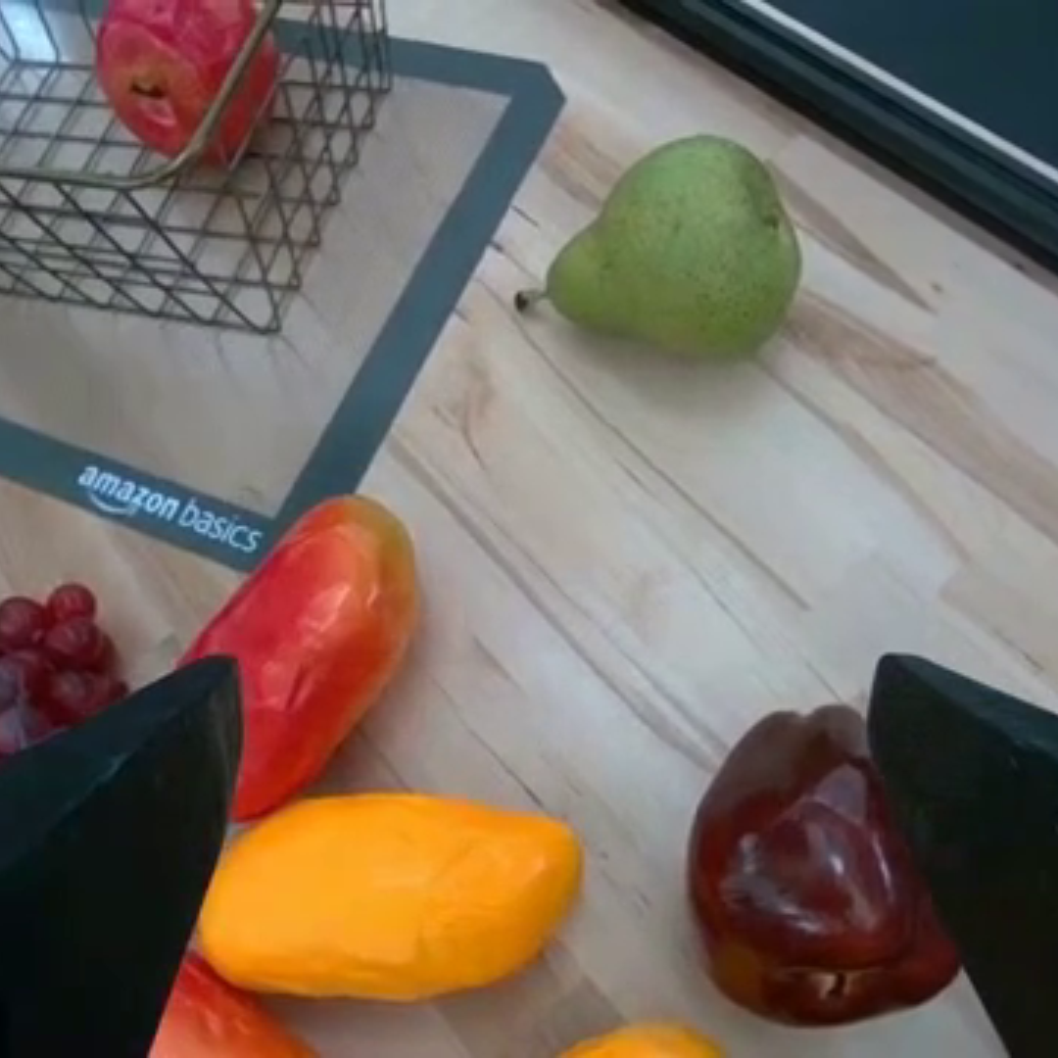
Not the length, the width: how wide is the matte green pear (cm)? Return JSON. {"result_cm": 8}
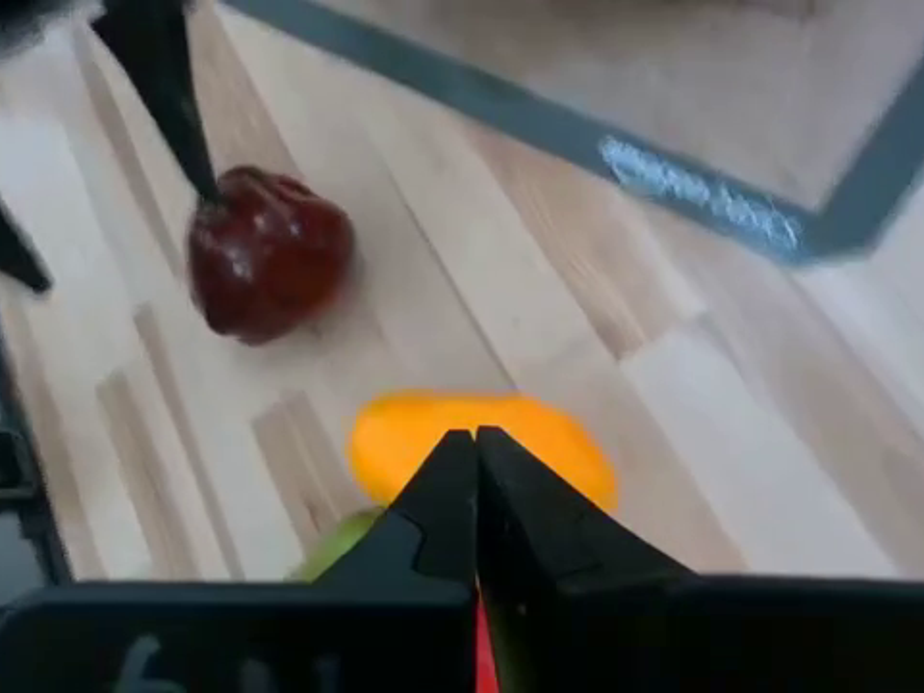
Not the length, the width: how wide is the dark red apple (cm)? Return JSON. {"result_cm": 7}
